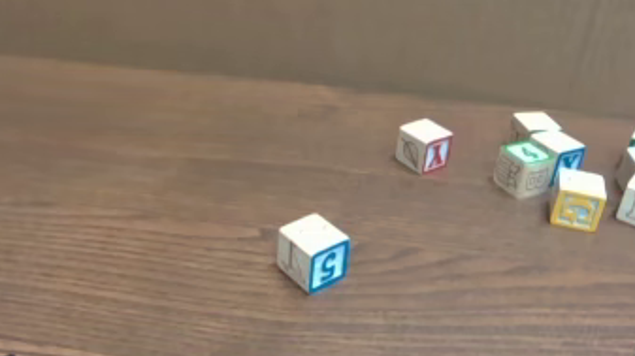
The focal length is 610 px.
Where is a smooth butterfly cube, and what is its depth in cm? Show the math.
Pixel: (311, 243)
Edge pixels: (286, 224), (341, 278)
Size in pixels = √((341 - 286)² + (278 - 224)²) = 77 px
Actual size ≈ 4.5 cm
Distance = focal length · actual size / size in pixels = 610 · 4.5 / 77 = 35.6 cm
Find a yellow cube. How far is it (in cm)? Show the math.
Pixel: (581, 189)
Edge pixels: (573, 229), (584, 172)
Size in pixels = √((584 - 573)² + (229 - 172)²) = 58 px
Actual size ≈ 4.1 cm
Distance = focal length · actual size / size in pixels = 610 · 4.1 / 58 = 43.1 cm
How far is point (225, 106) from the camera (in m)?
0.572
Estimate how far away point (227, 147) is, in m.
0.502
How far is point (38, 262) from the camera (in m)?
0.369
